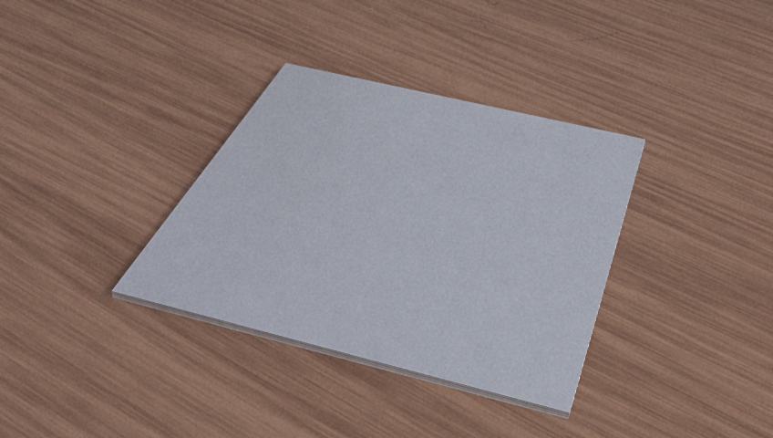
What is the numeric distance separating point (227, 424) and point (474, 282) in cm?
6.7

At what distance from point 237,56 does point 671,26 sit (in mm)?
134

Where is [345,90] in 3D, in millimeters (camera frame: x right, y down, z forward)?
(-11, -36, 332)

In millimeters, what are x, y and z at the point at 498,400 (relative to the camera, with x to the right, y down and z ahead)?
(23, 37, 247)

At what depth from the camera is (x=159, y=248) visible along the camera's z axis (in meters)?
0.28

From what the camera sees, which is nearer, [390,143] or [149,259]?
[149,259]

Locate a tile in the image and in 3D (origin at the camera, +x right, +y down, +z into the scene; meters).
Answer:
[401,235], at (0.004, 0.004, 0.284)

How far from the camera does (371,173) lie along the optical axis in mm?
303

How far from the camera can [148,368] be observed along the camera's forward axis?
0.821 feet

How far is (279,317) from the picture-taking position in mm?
261

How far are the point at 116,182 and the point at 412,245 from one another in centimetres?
7.7

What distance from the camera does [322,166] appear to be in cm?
30.4

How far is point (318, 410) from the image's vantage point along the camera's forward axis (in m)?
0.24

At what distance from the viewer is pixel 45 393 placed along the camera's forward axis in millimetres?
244

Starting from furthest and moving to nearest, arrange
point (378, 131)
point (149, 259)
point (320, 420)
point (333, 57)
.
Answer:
point (333, 57) > point (378, 131) > point (149, 259) > point (320, 420)

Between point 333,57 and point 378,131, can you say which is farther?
point 333,57

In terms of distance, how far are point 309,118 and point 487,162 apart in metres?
0.05

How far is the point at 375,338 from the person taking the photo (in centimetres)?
25.7
